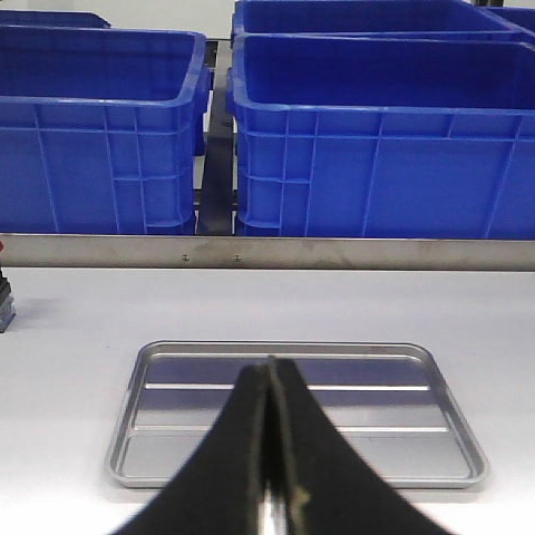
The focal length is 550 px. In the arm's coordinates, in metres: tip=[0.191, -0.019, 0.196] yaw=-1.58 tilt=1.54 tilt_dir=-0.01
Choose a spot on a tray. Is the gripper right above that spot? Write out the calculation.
Tray: pixel (385, 395)
Where the gripper would land: below the picture
Error right in the picture ~ 0.095 m
Error up in the picture ~ 0.249 m
Picture right, in the arm's axes = (cos(yaw), sin(yaw)) = (cos(-1.58), sin(-1.58)) = (-0.009, -1.000)
Picture up, in the arm's axes = (-sin(yaw), cos(yaw)) = (1.000, -0.009)
Move = error right * picture right + error up * picture up = 0.095 * (-0.009, -1.000) + 0.249 * (1.000, -0.009) = (0.248, -0.097) m
Target = tip + move = (0.191, -0.019) + (0.248, -0.097) = (0.439, -0.116) m
Length of the move = sqrt(0.248**2 + (-0.097)**2) = 0.266 m
Lined up (within 0.02 m)? 0.266 >= 0.02, so no
